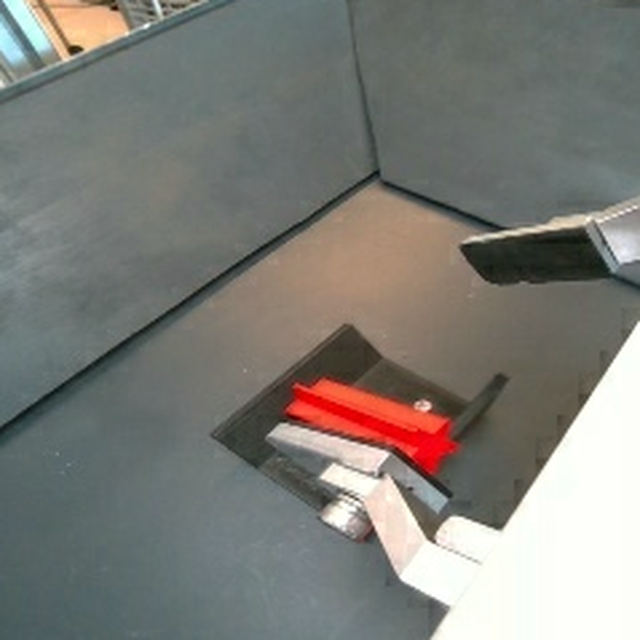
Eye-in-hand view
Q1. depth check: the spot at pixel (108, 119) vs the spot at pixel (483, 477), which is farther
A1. The spot at pixel (108, 119)

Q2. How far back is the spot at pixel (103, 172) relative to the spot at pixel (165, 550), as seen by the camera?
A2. Approximately 2.8 inches

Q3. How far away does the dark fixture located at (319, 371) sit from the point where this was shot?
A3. Approximately 13.2 inches

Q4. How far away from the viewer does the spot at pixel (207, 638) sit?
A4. Approximately 10.7 inches

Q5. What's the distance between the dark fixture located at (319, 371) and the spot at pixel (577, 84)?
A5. Approximately 12.5 inches

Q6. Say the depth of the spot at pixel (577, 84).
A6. Approximately 15.0 inches

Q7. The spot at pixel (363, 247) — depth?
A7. Approximately 16.9 inches

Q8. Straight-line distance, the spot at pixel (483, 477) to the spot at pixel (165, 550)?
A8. Approximately 7.2 inches

